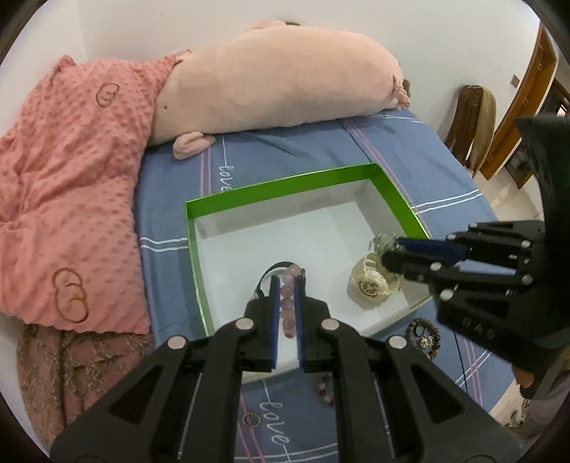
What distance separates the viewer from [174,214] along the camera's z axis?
31.8cm

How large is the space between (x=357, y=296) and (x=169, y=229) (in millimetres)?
289

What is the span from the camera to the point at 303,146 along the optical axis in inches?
16.32

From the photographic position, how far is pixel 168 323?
0.23 metres

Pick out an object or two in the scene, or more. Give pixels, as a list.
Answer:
- wooden chair (473,121)
- brown bead bracelet (424,336)
- pink blanket (71,171)
- red bead bracelet (324,390)
- pink bead bracelet (288,299)
- cream bracelet (368,283)

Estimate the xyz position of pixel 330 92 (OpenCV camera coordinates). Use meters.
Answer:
(0.092, -0.274, 0.378)

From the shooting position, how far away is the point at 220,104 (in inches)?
13.83

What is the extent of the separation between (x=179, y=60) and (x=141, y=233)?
383 mm

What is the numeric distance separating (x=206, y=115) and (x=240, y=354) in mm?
409

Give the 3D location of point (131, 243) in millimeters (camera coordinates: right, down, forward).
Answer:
(-211, 22, 247)

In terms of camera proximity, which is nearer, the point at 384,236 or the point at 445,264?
the point at 445,264

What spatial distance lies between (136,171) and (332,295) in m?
0.38

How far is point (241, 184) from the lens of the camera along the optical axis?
0.36 metres

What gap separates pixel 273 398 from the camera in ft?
0.65

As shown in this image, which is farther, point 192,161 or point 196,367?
point 192,161

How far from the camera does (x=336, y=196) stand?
1.100 feet

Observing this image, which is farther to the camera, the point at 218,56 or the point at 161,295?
the point at 218,56

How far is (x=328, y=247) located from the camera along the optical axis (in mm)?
306
